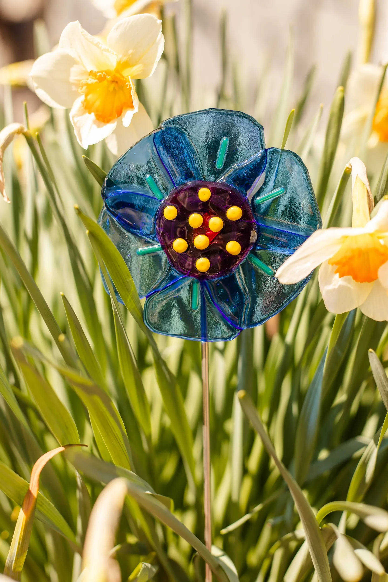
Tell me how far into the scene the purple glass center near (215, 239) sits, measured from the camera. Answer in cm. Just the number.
26
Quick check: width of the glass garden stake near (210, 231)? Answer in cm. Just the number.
11
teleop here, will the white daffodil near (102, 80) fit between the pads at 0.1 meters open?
Yes
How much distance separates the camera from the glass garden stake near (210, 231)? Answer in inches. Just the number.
10
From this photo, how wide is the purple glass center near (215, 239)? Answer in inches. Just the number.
2
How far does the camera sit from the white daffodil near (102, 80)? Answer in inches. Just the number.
11
